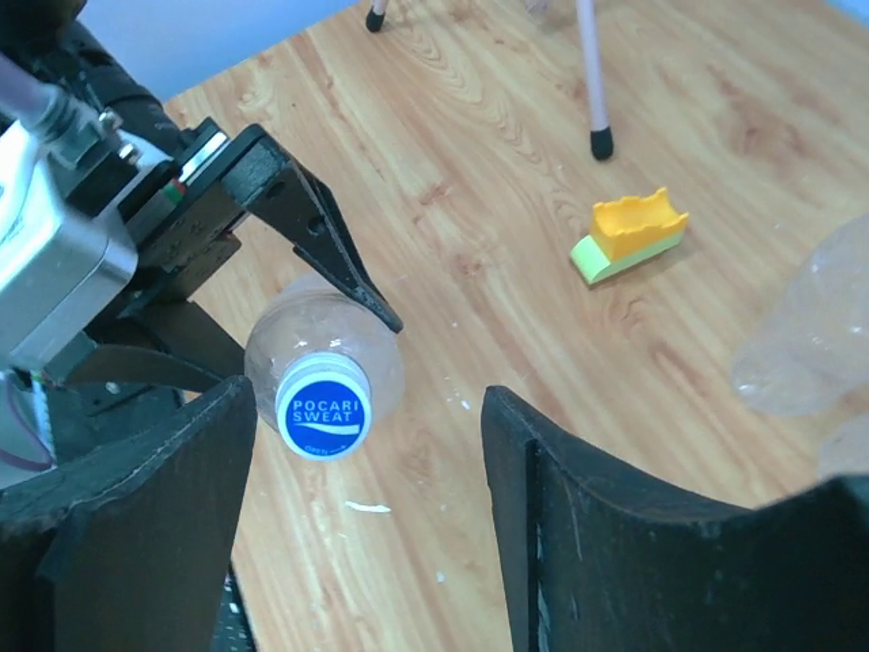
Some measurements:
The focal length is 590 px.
Which direction, right or left, gets the orange-and-green block at pixel 637,223 over to the white cap at pixel 325,387?
Options: right | left
left
If a person carried the white cap at pixel 325,387 to the orange-and-green block at pixel 637,223, would they be moving it farther from the camera or closer to the camera?
Options: closer | farther
farther
in the photo, does the orange-and-green block at pixel 637,223 have to go down or up to get to the white cap at pixel 325,387?
Options: down | up
down
